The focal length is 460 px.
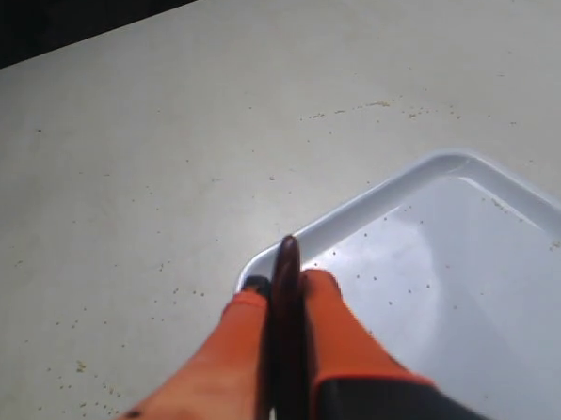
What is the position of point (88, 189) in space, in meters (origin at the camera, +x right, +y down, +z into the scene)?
(-0.166, -0.018, 0.401)

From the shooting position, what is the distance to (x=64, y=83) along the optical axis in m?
0.551

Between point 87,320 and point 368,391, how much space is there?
0.278m

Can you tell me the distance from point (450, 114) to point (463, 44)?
10.2 cm

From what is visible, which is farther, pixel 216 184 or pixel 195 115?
pixel 195 115

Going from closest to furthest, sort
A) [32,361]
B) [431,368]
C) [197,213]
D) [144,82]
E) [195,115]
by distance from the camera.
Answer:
[431,368] < [32,361] < [197,213] < [195,115] < [144,82]

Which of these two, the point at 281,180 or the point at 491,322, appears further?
the point at 281,180

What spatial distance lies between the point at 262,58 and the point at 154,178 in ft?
0.615

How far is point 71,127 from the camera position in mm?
478

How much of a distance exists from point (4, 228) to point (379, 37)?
0.388m

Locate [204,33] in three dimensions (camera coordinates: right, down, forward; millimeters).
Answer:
(-93, -217, 559)

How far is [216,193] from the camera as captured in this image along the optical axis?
0.361 m

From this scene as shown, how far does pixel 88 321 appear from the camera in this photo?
30.6 cm

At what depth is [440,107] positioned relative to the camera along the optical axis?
36.9 centimetres

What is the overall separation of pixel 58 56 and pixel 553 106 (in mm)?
576

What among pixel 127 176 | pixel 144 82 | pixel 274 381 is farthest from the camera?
pixel 144 82

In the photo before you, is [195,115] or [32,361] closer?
[32,361]

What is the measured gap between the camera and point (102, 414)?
10.29 inches

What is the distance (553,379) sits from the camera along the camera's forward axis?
0.220m

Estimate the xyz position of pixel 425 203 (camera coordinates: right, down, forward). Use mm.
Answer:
(95, -4, 305)

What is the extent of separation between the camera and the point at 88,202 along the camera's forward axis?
1.273ft

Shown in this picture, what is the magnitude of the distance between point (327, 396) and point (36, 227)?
0.372m

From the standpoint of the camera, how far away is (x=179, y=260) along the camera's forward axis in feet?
1.061
